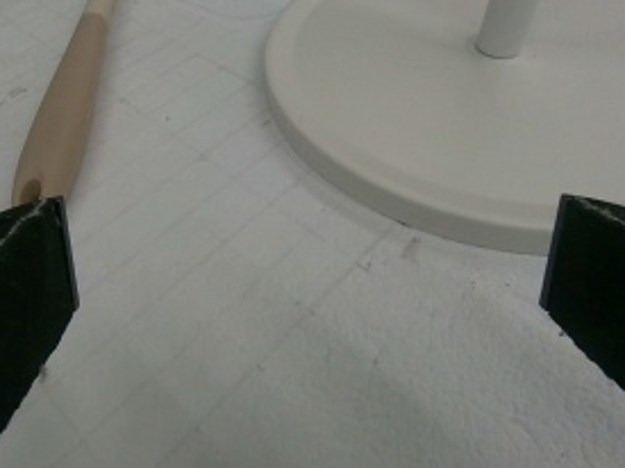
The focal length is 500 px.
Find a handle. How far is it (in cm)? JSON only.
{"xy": [51, 153], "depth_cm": 18.4}
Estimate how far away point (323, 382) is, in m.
0.138
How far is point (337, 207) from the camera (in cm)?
18.1
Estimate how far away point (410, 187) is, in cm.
17.0
